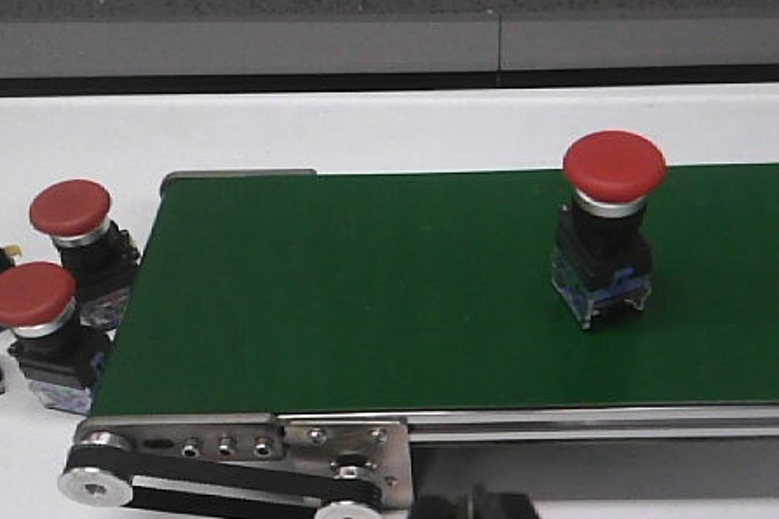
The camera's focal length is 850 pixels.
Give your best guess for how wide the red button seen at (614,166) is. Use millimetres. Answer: Around 37 millimetres, I'd say.
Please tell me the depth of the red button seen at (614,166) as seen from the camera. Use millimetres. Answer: Somewhere near 316 millimetres.
